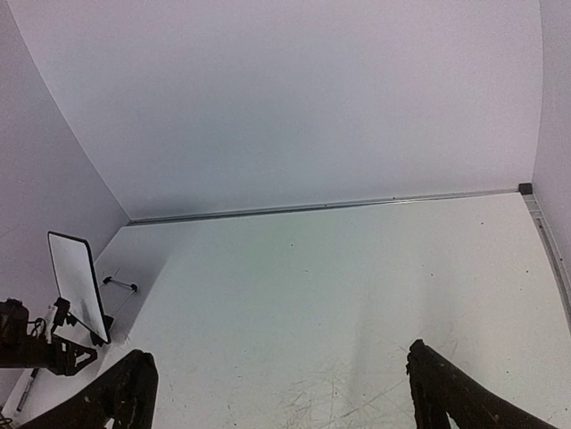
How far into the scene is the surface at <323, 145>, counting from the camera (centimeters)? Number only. 59.6
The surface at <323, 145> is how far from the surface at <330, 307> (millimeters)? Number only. 313
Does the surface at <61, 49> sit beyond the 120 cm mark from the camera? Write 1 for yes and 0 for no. 0
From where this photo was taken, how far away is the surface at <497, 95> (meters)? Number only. 0.409
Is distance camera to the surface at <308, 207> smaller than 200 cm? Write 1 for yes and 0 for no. 1
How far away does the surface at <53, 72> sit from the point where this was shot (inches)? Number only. 25.6
